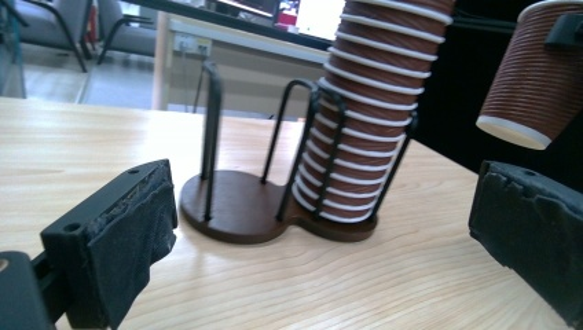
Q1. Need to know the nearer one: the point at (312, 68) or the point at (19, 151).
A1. the point at (19, 151)

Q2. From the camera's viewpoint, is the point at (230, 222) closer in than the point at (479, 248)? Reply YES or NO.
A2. YES

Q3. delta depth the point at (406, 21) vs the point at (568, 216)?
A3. about 148 millimeters

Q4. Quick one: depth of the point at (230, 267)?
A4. about 225 millimeters

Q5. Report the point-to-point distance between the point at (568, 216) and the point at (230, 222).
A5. about 223 millimeters

